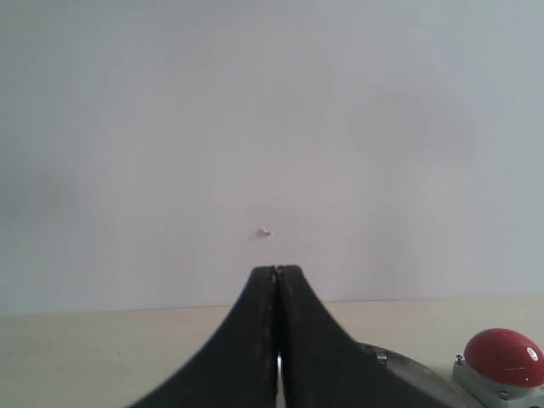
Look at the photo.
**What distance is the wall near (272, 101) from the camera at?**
62.5 cm

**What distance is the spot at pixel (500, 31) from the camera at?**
66.7 cm

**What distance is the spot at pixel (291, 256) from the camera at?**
68.6 cm

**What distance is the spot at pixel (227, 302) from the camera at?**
68.4 cm

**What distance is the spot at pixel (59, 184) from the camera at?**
59.6 cm

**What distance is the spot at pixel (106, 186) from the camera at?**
60.9 cm

